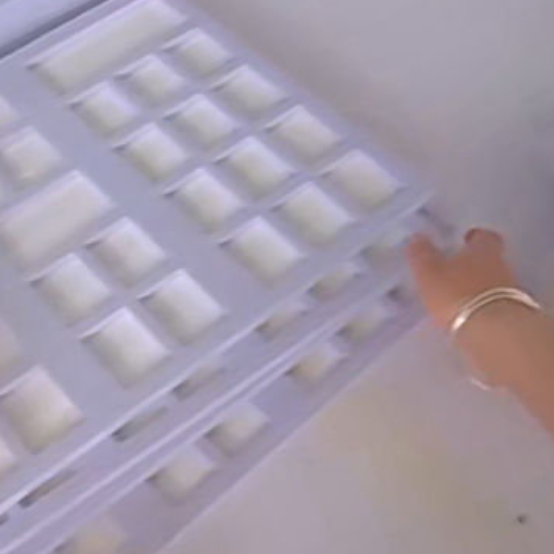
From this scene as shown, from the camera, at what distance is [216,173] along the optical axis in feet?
2.260

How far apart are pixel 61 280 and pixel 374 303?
0.227 m

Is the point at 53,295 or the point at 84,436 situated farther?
the point at 53,295

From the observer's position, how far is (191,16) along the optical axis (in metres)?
0.793

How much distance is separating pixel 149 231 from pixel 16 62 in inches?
8.51

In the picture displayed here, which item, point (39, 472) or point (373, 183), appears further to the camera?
point (373, 183)

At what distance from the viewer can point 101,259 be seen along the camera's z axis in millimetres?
645

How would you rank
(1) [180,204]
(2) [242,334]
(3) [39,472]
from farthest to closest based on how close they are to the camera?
(1) [180,204]
(2) [242,334]
(3) [39,472]

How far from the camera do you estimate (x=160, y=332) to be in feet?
1.991

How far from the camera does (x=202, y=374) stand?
59.8 cm

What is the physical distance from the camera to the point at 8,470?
0.541 m

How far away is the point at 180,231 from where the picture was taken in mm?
658

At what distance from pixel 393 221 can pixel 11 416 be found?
31.2 cm

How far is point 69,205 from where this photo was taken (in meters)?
0.674

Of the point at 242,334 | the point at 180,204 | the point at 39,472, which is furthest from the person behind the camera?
the point at 180,204

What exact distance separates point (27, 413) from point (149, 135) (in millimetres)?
255

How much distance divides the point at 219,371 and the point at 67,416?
0.107 m

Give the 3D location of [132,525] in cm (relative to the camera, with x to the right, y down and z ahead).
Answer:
(-9.1, 15.7, 55.1)

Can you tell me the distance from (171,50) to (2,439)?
1.233 feet

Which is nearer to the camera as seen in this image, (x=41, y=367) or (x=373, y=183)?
(x=41, y=367)

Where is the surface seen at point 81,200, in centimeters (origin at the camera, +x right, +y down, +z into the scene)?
(-15.0, -5.8, 67.6)

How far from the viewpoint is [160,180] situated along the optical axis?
685 mm

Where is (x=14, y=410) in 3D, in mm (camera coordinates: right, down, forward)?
(-170, 87, 563)
